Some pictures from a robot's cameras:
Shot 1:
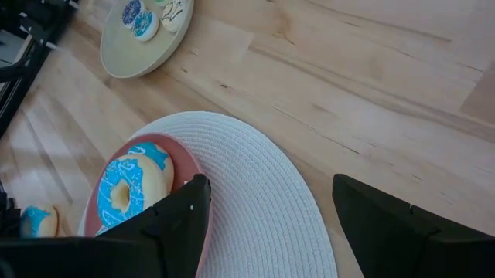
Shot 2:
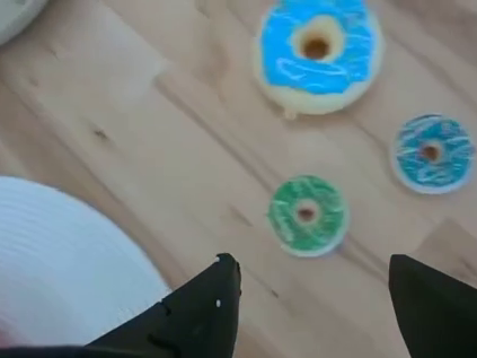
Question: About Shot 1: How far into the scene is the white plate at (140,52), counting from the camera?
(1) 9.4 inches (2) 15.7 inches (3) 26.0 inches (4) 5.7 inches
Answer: (2) 15.7 inches

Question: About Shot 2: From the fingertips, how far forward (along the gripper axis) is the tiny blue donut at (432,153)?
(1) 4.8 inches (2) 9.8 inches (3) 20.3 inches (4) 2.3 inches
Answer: (1) 4.8 inches

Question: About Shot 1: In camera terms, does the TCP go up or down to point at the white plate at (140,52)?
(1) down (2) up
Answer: (2) up

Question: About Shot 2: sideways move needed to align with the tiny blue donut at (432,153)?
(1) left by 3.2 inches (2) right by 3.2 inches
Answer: (2) right by 3.2 inches

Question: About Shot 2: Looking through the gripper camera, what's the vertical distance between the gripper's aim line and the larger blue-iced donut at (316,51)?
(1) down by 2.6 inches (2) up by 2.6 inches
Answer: (2) up by 2.6 inches

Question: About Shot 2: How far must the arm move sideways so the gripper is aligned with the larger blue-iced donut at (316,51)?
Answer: Right by 0.5 inches.

